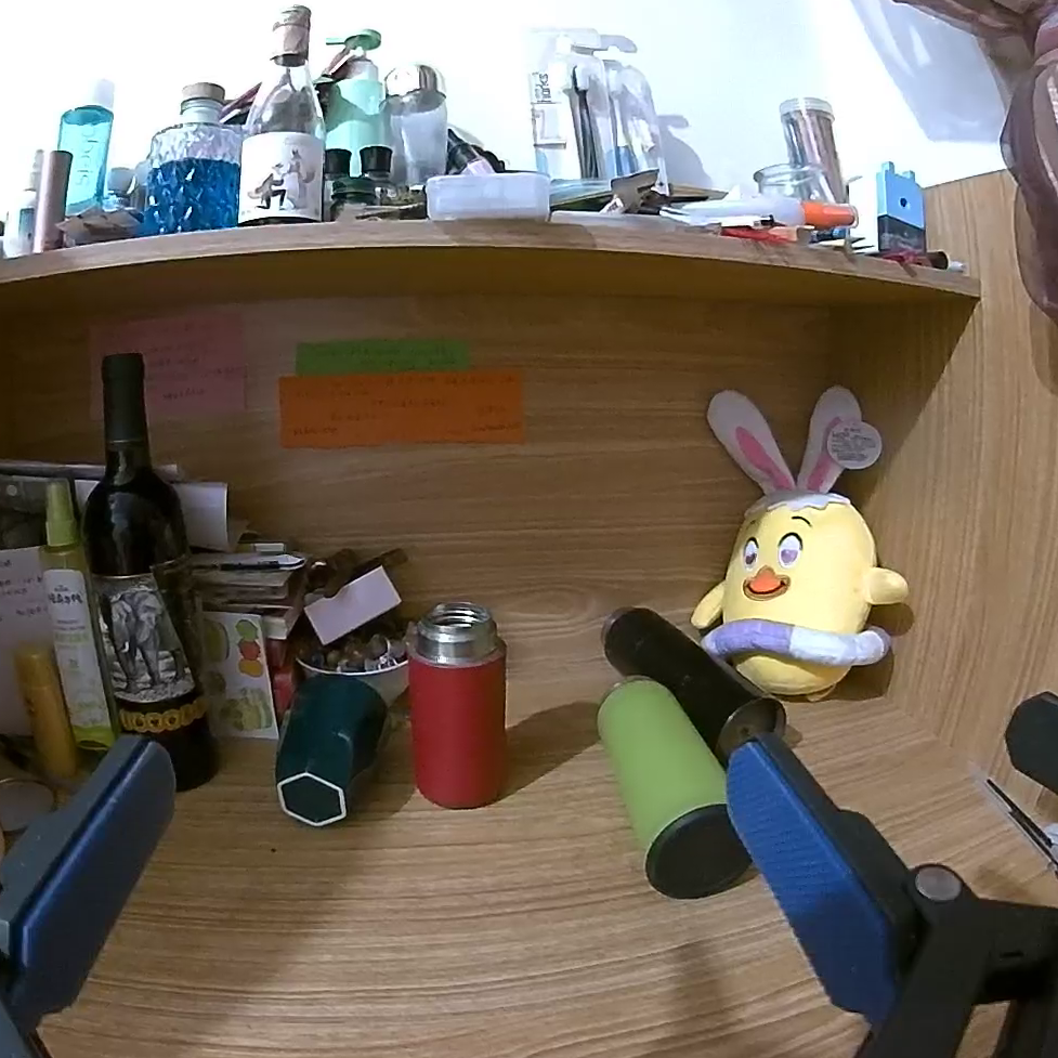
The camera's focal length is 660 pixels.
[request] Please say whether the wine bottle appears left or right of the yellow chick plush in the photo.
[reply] Left.
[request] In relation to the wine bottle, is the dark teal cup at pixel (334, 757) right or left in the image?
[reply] Right.
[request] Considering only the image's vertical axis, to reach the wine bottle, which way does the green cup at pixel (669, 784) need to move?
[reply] Up.
